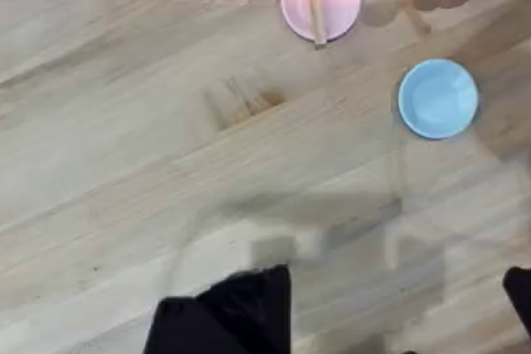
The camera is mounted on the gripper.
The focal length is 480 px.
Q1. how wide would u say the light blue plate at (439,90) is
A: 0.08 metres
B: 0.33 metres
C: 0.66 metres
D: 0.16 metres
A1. A

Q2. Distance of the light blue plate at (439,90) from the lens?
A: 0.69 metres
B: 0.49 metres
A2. B

